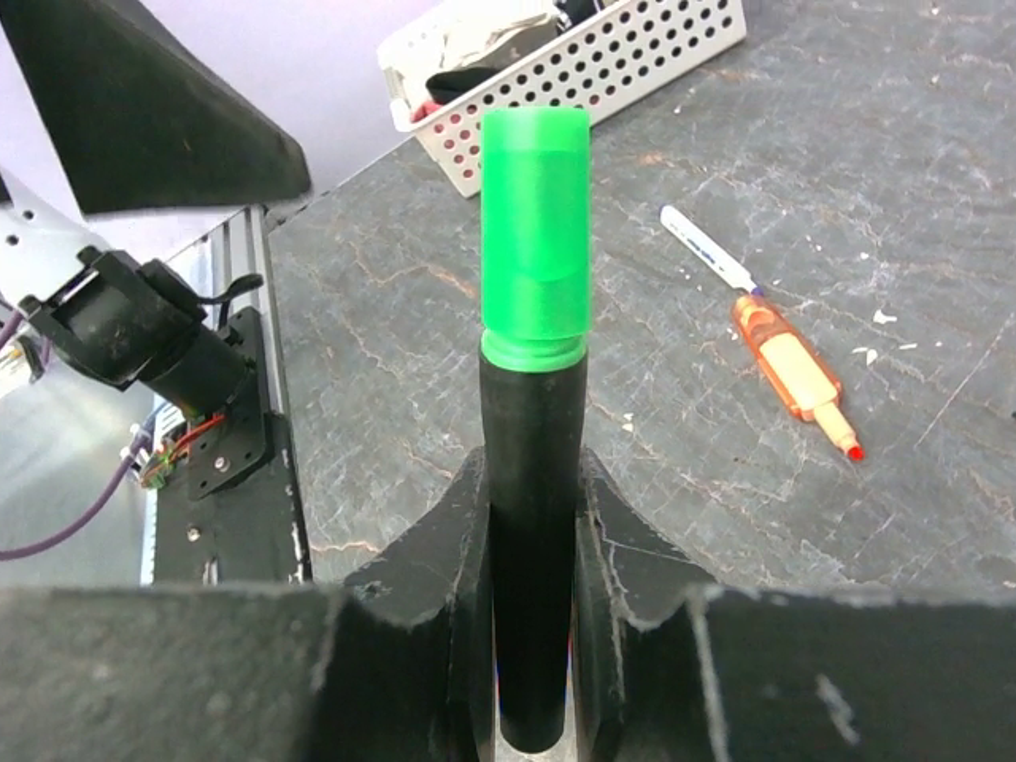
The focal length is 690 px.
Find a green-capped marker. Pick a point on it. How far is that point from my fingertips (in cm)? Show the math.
Where the fingertips would meet: pixel (537, 460), depth: about 15.0 cm
Green-capped marker: pixel (535, 138), depth: about 8.7 cm
Forward = object depth - fingertip depth = 8.7 - 15.0 = -6.3 cm
Right of the fingertips: about 0.0 cm
Down from the fingertips: about -4.8 cm
Distance = sqrt(forward^2 + right^2 + down^2) = sqrt((-6.3)^2 + 0.0^2 + (-4.8)^2) = 7.9 cm
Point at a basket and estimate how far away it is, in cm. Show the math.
Position in the image: (643, 40)
Edge pixels: (420, 139), (746, 33)
Size in pixels = sqrt((746 - 420)^2 + (139 - 33)^2) = 343 px
True size: about 27.5 cm
Distance = focal length * true size / size in pixels = 690 * 27.5 / 343 = 55.3 cm
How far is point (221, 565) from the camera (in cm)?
44.8
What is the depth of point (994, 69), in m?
0.421
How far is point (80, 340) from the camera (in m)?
0.437
